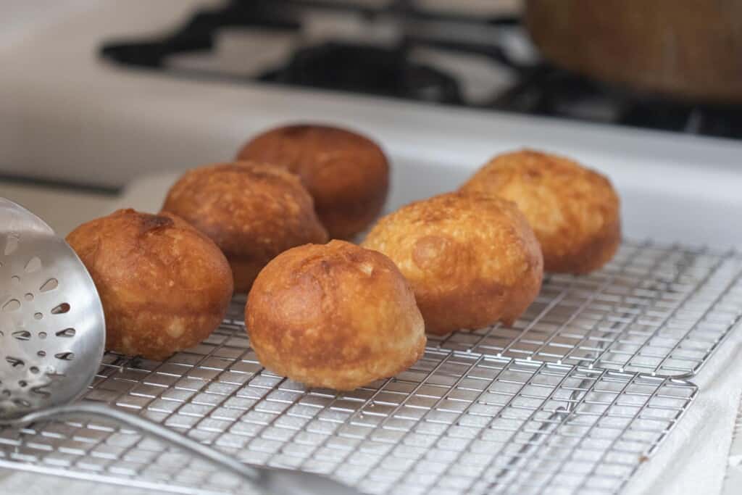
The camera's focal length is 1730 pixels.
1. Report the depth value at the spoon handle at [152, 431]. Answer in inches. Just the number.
23.5
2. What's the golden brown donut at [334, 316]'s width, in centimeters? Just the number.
6.7
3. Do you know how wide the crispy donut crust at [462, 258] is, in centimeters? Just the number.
7.0
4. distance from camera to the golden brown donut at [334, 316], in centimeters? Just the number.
63.9
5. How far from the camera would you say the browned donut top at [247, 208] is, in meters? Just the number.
0.721
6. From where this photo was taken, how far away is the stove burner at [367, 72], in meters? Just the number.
1.000
